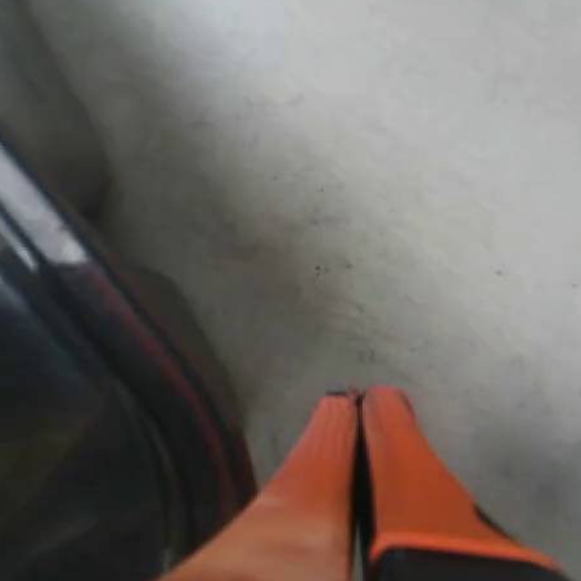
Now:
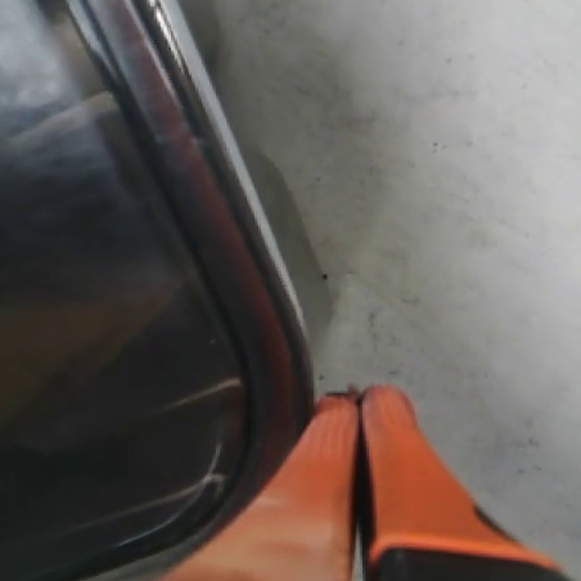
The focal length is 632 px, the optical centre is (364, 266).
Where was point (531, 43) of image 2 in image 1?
[394, 170]
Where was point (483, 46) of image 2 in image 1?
[352, 176]
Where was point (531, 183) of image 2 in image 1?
[410, 299]
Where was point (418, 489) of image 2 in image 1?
on the gripper
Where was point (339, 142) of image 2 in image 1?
[229, 271]
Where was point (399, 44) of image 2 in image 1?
[274, 178]
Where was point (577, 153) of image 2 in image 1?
[449, 269]
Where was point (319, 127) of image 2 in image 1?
[209, 259]
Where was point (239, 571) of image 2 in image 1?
on the gripper
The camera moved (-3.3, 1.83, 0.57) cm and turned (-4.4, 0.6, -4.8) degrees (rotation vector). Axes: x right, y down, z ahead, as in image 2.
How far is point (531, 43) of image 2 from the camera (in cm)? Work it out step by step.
In image 1: (394, 170)
Lens distortion: small
Corrected for the turn = (394, 170) rotated by (4.4, -0.6, 4.8) degrees = (398, 122)
Shift in x = 398 - 531 = -133 px
Pixels from centre = 398 - 364 = 34 px
Depth = (focal length * move right - pixels from centre * move ahead) / shift = (632 * (-3.3) - 34 * 0.57) / (-133) = (-2085.6 - 19.38) / (-133) = -2104.98 / (-133) = 15.8 cm
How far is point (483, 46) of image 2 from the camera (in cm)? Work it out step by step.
In image 1: (352, 176)
Lens distortion: small
Corrected for the turn = (352, 176) rotated by (4.4, -0.6, 4.8) degrees = (355, 125)
Shift in x = 355 - 483 = -128 px
Pixels from centre = 355 - 364 = -9 px
Depth = (focal length * move right - pixels from centre * move ahead) / shift = (632 * (-3.3) - (-9) * 0.57) / (-128) = (-2085.6 - (-5.13)) / (-128) = -2080.47 / (-128) = 16.3 cm
